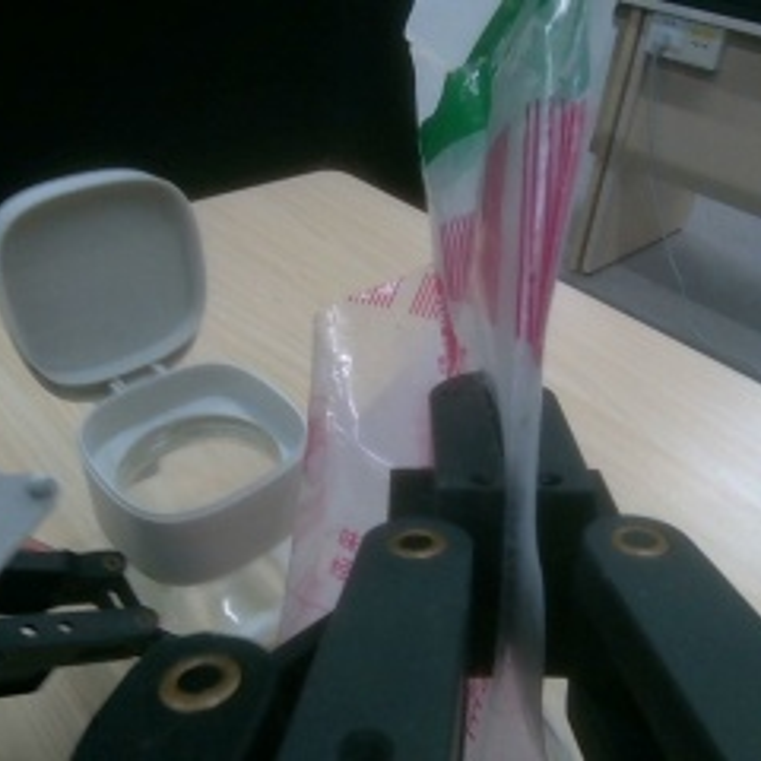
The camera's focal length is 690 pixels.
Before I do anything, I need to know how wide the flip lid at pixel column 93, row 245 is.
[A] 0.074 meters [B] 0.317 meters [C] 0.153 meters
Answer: A
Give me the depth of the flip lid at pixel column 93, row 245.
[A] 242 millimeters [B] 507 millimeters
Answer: A
